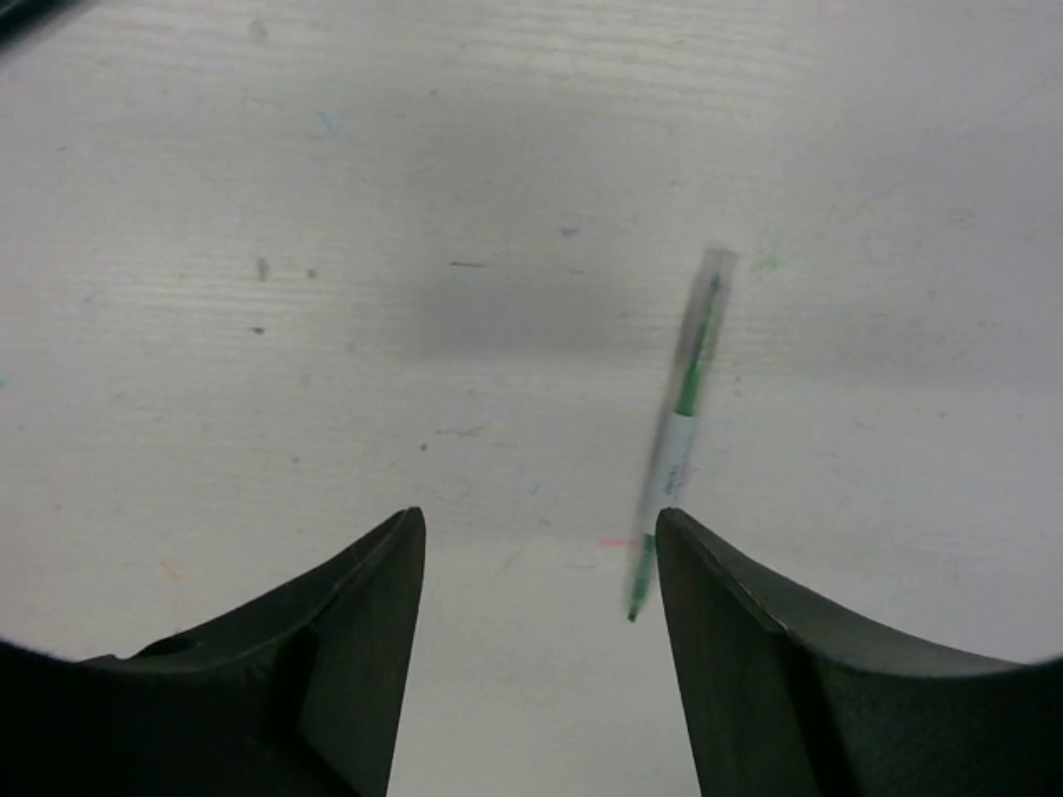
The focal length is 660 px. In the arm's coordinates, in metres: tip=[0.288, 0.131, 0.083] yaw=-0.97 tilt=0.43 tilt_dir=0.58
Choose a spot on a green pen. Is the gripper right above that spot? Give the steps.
Green pen: at (710, 291)
Where the gripper would land: (539, 368)
Offset right in the image ≈ 0.054 m
Offset up in the image ≈ 0.025 m
Image right, in the arm's axes = (cos(yaw), sin(yaw)) = (cos(-0.97), sin(-0.97)) = (0.565, -0.825)
Image up, in the arm's axes = (-sin(yaw), cos(yaw)) = (0.825, 0.565)
Move = offset right × image right + offset up × image up = 0.054 × (0.565, -0.825) + 0.025 × (0.825, 0.565) = (0.051, -0.030) m
Goal = tip + move = (0.288, 0.131) + (0.051, -0.030) = (0.339, 0.101) m
Length of the move = √(0.051² + (-0.030)²) = 0.059 m
Lined up (within 0.02 m)? 0.059 ≥ 0.02, so no
